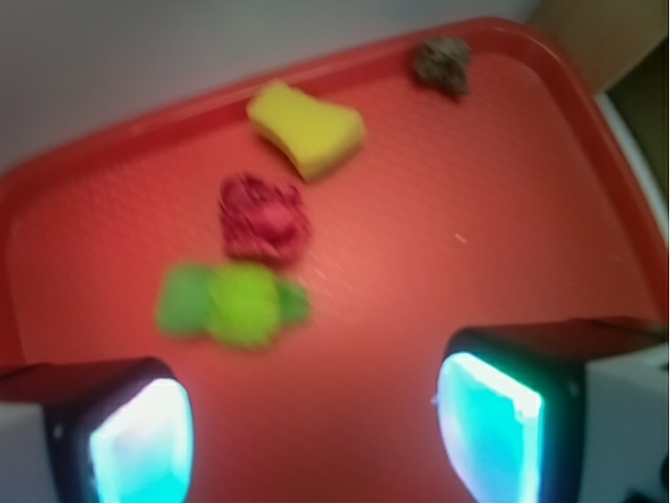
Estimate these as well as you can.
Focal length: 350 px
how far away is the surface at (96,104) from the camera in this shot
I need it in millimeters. 188 millimeters
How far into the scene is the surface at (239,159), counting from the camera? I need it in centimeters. 20.7 centimeters
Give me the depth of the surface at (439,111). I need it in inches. 8.7 inches
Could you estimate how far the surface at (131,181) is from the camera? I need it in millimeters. 202 millimeters
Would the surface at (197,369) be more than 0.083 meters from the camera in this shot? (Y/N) Y
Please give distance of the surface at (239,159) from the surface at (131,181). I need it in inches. 2.6 inches
